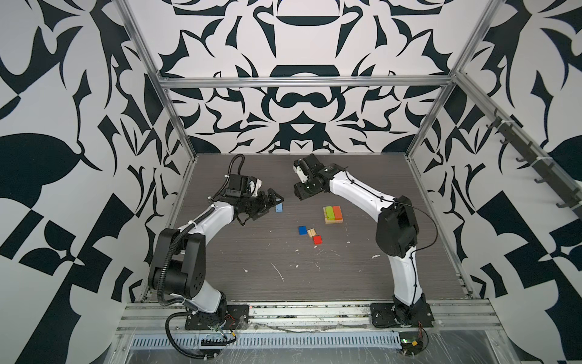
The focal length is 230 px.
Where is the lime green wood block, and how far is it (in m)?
(329, 209), 0.992 m
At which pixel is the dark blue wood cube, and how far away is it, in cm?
(302, 230), 94.3 cm
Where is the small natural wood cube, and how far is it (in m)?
(312, 232), 0.935 m
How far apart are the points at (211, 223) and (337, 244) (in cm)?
54.5
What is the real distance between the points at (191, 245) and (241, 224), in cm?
29.4
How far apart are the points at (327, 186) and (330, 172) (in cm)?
4.1
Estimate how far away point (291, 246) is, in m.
0.91
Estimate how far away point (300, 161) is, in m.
0.77
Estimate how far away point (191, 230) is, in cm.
49.1
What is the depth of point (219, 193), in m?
0.73
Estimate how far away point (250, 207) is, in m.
0.78
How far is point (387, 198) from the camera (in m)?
0.57
